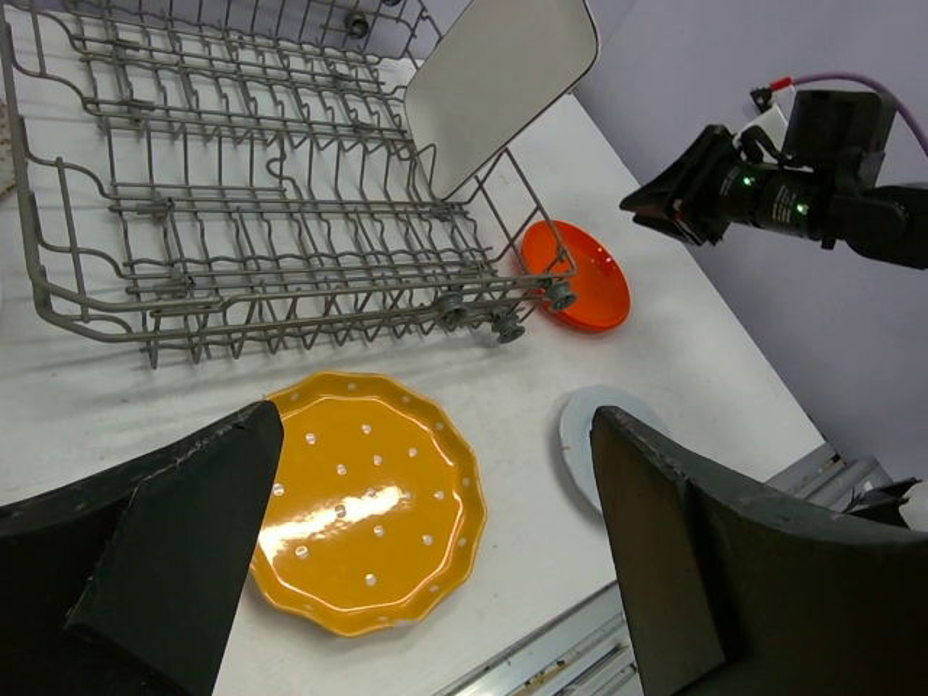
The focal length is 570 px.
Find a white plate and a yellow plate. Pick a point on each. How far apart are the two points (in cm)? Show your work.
White plate: pixel (514, 54), depth ≈ 54.4 cm
Yellow plate: pixel (374, 515), depth ≈ 42.3 cm
Difference in the image plane ≈ 42.5 cm
Depth difference = 54.4 - 42.3 = 12.1 cm
Total distance = sqrt(difference in the image plane^2 + depth difference^2) = sqrt(42.5^2 + 12.1^2) = 44.2 cm
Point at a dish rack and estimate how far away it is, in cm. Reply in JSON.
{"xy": [255, 209], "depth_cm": 52.6}
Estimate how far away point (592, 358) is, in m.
0.628
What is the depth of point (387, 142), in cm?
66.5
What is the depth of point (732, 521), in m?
0.073
